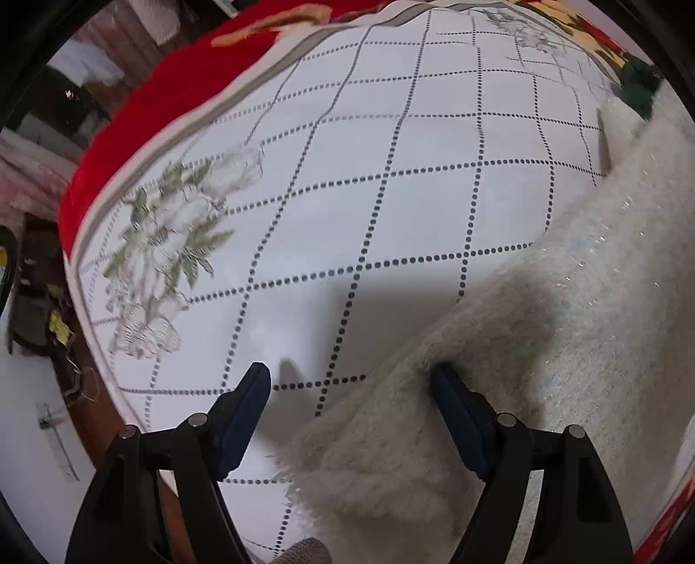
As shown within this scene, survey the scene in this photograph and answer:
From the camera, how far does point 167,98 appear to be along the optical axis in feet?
0.536

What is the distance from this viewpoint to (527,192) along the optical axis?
112mm

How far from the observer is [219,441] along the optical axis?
0.211 ft

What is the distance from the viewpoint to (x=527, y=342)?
99 millimetres

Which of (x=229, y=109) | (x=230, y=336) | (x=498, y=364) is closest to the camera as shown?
(x=498, y=364)

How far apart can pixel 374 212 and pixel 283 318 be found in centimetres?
6.7

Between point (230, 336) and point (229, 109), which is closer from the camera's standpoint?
point (230, 336)

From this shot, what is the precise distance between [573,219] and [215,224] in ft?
0.671

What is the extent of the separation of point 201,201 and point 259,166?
0.045 m

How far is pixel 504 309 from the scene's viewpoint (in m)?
0.101

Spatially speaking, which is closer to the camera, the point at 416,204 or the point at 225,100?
the point at 416,204

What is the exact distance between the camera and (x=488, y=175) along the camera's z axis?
4.64 inches

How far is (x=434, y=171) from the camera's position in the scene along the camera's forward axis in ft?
0.406

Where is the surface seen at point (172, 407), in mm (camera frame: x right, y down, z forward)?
(-107, 69, 125)

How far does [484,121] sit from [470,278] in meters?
0.104

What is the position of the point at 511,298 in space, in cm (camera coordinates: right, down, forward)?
(7.1, 0.2, 10.2)

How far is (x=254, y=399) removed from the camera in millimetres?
93

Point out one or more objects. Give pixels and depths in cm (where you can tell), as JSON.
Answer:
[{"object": "red blanket", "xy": [143, 117]}, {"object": "fuzzy white garment", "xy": [543, 347], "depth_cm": 9.7}, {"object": "bed sheet", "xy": [391, 195], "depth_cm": 12.6}]
